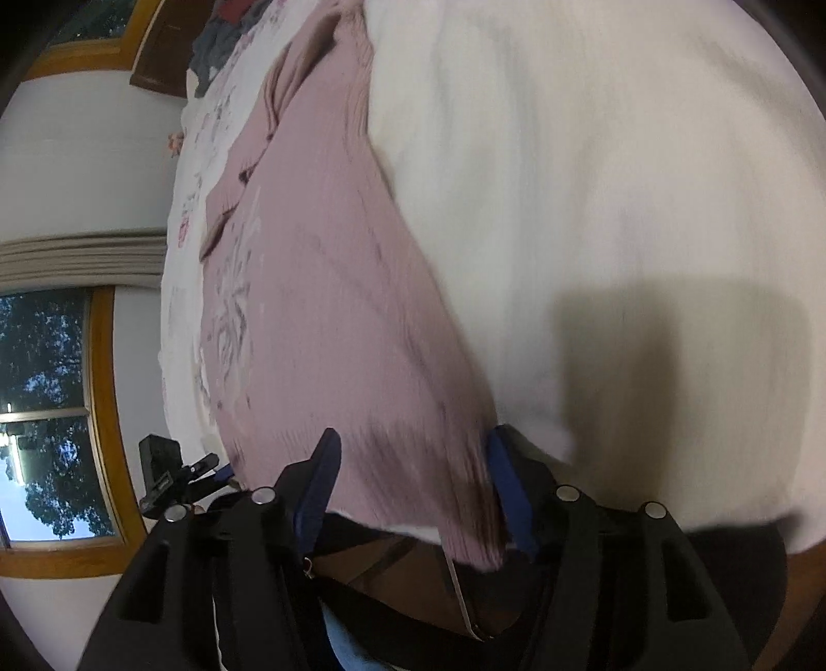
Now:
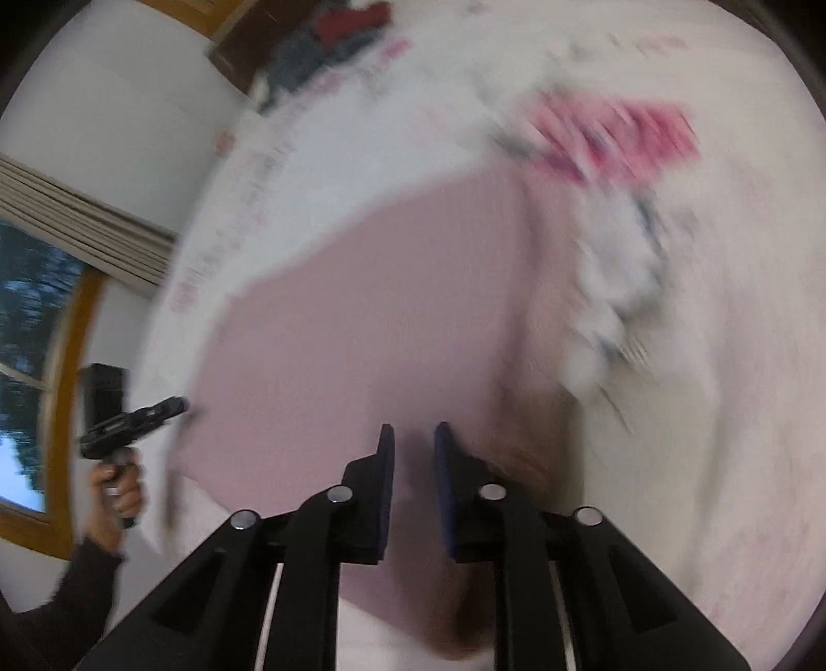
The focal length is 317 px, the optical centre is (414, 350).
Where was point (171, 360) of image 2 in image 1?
[183, 277]
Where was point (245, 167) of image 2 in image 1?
[202, 128]
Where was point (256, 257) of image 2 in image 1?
[229, 144]
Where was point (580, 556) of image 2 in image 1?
on the gripper
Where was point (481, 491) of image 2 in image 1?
on the gripper
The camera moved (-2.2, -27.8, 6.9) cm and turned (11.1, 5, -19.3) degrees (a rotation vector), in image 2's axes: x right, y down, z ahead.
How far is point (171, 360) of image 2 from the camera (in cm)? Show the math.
Same point in image 1: (183, 277)
Lens distortion: too large to triangulate
Depth ≈ 55.5 cm
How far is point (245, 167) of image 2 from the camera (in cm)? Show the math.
Same point in image 1: (202, 128)
Lens distortion: too large to triangulate
Depth ≈ 70.3 cm
